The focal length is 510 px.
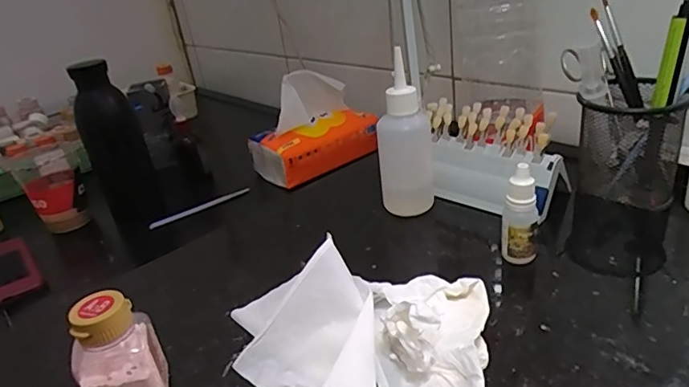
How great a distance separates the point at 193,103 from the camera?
1100 millimetres

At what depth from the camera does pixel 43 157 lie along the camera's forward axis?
2.507ft

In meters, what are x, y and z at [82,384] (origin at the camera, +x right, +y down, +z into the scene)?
(-0.145, 0.106, 0.280)

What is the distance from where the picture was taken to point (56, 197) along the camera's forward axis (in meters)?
0.700

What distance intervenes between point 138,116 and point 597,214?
2.078ft

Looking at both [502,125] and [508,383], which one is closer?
[508,383]

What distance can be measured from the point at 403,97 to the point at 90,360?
29.3 centimetres

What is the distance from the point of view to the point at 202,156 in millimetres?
779

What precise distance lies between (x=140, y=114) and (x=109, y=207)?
14.7 centimetres

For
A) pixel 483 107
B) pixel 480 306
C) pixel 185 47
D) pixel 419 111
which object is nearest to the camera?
pixel 480 306

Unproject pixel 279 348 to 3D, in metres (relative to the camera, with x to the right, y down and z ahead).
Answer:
(-0.042, 0.099, 0.321)

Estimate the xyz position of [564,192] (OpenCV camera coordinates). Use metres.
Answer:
(0.196, -0.001, 0.452)

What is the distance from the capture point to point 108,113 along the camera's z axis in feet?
2.389

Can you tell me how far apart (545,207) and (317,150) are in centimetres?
35.8

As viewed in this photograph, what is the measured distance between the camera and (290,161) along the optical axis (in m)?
0.688

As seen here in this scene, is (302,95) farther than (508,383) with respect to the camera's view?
Yes

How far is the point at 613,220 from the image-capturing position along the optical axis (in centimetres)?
50.7

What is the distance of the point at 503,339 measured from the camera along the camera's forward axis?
0.316 metres

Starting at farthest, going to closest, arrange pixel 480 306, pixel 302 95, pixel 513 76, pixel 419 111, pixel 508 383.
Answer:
pixel 302 95 → pixel 513 76 → pixel 419 111 → pixel 480 306 → pixel 508 383

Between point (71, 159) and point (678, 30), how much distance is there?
83.4 centimetres

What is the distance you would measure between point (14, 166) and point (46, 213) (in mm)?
201

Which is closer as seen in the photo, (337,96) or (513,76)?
(513,76)

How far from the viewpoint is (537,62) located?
1.751 ft
